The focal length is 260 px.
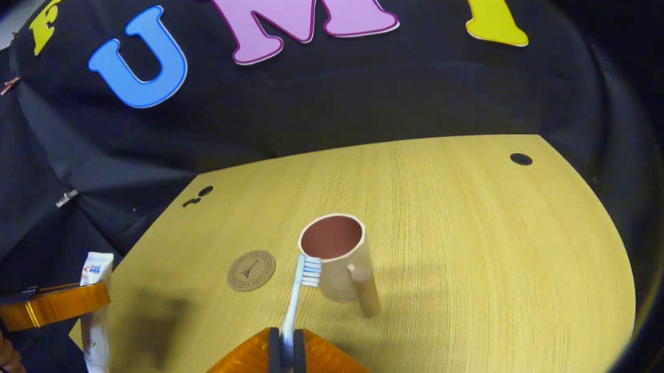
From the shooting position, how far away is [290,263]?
0.388 meters

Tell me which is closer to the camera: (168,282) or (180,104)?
(168,282)

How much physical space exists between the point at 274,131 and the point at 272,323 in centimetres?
53.7

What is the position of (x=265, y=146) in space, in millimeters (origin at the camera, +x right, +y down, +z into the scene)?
(-184, -134, 707)

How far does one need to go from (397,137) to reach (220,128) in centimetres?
47.4

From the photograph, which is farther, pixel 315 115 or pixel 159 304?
pixel 315 115

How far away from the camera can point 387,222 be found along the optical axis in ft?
1.360

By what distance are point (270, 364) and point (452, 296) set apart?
0.260 metres

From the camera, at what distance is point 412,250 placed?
0.349 m

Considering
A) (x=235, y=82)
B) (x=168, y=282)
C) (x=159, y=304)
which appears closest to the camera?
(x=159, y=304)

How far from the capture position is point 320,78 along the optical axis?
53.5cm

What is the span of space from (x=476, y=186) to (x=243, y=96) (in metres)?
0.561

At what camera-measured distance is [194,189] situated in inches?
30.46

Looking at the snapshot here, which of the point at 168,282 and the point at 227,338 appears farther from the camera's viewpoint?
the point at 168,282

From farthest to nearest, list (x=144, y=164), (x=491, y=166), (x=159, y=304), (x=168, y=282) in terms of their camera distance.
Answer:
(x=144, y=164)
(x=491, y=166)
(x=168, y=282)
(x=159, y=304)

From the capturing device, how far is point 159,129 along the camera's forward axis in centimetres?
64.3

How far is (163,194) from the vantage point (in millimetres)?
846

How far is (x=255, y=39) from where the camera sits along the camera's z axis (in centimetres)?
45.8

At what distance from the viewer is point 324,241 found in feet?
1.038

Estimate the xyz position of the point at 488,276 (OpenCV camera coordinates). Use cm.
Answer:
(21.2, 11.9, 27.2)

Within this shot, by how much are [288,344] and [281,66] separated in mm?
576

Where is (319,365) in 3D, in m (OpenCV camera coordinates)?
(-0.001, 0.089, 0.088)

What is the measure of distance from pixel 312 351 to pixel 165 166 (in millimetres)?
898
